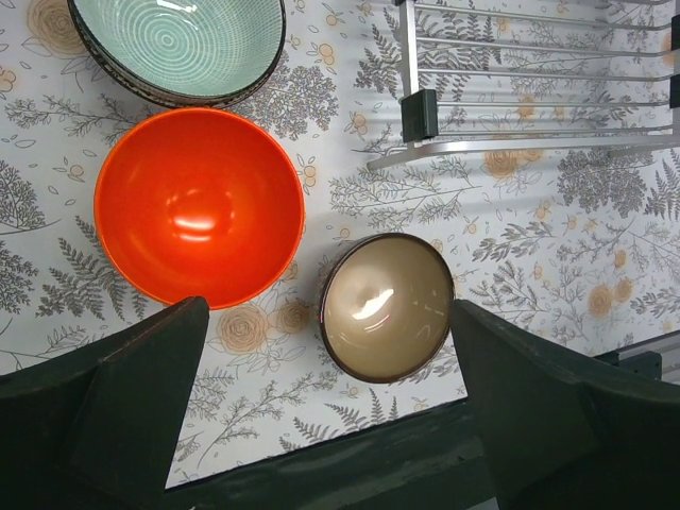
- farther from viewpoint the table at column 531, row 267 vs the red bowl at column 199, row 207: the table
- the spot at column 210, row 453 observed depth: 0.327 m
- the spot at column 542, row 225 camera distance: 0.429 m
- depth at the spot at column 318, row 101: 0.329 m
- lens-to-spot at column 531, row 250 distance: 0.427 m
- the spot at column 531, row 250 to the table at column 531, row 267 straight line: 0.018 m
